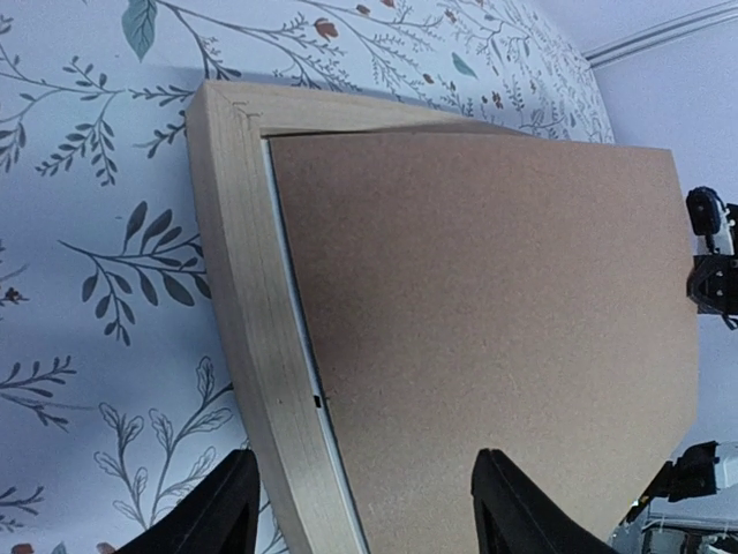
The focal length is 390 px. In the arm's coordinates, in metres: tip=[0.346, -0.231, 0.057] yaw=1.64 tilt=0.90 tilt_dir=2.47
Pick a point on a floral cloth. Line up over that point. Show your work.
Floral cloth: pixel (119, 414)
Going straight down, the gripper lands at: (301, 444)
Gap right in the picture ≈ -0.055 m
Gap up in the picture ≈ 0.008 m
Picture right, in the arm's axes = (cos(yaw), sin(yaw)) = (cos(1.64), sin(1.64)) = (-0.069, 0.998)
Picture up, in the arm's axes = (-sin(yaw), cos(yaw)) = (-0.998, -0.069)
Move = gap right × picture right + gap up × picture up = -0.055 × (-0.069, 0.998) + 0.008 × (-0.998, -0.069) = (-0.004, -0.055) m
Goal = tip + move = (0.346, -0.231) + (-0.004, -0.055) = (0.342, -0.286) m
Length of the move = √((-0.004)² + (-0.055)²) = 0.055 m
Lined up to begin with (within 0.02 m)? 0.055 ≥ 0.02, so no
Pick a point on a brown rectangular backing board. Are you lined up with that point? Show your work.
Brown rectangular backing board: pixel (490, 282)
Going straight down, the gripper lands at: (301, 444)
Gap right in the picture ≈ 0.087 m
Gap up in the picture ≈ 0.059 m
Picture right, in the arm's axes = (cos(yaw), sin(yaw)) = (cos(1.64), sin(1.64)) = (-0.069, 0.998)
Picture up, in the arm's axes = (-sin(yaw), cos(yaw)) = (-0.998, -0.069)
Move = gap right × picture right + gap up × picture up = 0.087 × (-0.069, 0.998) + 0.059 × (-0.998, -0.069) = (-0.065, 0.083) m
Goal = tip + move = (0.346, -0.231) + (-0.065, 0.083) = (0.281, -0.148) m
Length of the move = √((-0.065)² + 0.083²) = 0.105 m
Lined up (within 0.02 m)? 0.105 ≥ 0.02, so no
